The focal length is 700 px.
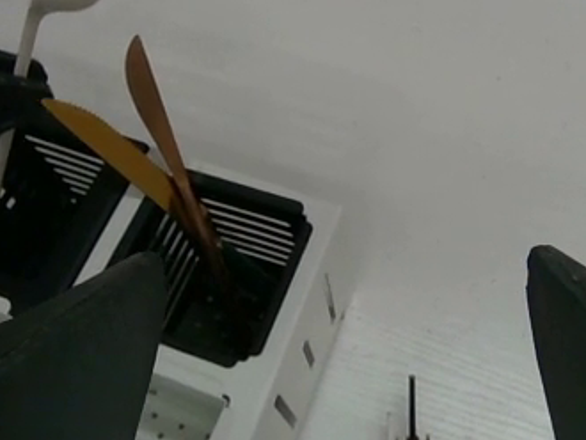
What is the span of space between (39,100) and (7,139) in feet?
0.173

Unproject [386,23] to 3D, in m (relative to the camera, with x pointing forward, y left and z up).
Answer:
(0.544, -0.074, 0.155)

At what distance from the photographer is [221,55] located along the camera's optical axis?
54.5cm

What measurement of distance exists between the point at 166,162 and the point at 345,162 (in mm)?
174

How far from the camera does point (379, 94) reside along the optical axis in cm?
51.7

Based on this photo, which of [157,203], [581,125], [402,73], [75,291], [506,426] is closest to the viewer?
[75,291]

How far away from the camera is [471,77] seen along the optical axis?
1.691ft

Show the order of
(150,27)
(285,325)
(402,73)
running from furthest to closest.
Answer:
(150,27), (402,73), (285,325)

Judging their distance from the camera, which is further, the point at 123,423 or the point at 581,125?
the point at 581,125

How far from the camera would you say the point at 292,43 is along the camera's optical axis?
54.4 cm

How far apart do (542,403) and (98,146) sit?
0.956ft

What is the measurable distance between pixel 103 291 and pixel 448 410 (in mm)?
339

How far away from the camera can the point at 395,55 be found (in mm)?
530

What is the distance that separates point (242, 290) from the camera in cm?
42.3

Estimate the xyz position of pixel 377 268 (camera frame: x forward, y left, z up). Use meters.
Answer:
(0.461, -0.056, -0.032)

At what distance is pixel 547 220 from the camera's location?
0.462 metres

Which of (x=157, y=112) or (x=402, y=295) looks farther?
(x=402, y=295)

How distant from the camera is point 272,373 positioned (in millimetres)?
312

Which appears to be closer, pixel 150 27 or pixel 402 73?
pixel 402 73

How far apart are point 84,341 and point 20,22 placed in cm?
53.2

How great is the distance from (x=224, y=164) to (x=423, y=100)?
0.153 meters

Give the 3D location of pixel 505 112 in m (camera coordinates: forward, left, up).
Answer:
(0.500, -0.156, 0.079)

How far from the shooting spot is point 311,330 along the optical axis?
1.173 ft
